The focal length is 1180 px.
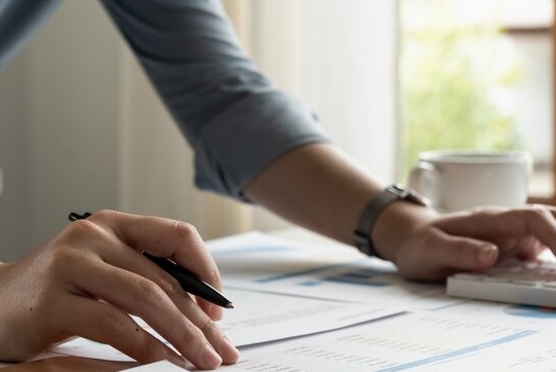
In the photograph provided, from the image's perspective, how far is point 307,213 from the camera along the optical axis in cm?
120

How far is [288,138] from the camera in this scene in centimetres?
124

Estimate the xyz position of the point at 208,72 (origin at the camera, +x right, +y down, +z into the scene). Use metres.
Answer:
(-0.08, -0.13, 1.32)

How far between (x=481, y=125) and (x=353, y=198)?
1490 millimetres

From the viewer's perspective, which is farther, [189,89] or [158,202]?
[158,202]

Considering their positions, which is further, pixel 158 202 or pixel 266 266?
pixel 158 202

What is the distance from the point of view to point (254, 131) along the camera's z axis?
1.25m

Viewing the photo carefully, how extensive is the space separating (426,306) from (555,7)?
1406 mm

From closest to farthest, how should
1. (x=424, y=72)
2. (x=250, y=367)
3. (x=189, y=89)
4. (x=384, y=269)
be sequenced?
(x=250, y=367)
(x=384, y=269)
(x=189, y=89)
(x=424, y=72)

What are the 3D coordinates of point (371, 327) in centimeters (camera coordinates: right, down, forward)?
(7, 10, 82)

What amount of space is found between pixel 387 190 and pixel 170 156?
1.27m

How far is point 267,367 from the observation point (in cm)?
70

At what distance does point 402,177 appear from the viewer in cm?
234

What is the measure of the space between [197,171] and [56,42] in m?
1.46

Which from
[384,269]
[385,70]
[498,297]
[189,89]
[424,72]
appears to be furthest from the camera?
[424,72]

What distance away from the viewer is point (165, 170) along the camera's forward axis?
2381 mm

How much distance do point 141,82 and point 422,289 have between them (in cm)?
148

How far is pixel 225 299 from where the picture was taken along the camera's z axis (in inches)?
28.9

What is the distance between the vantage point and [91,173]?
2.66 metres

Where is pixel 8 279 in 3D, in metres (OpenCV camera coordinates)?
(-0.17, 0.06, 0.74)

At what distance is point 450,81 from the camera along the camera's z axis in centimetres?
261

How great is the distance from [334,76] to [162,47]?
880mm

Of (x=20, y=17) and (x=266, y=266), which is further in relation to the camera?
(x=20, y=17)
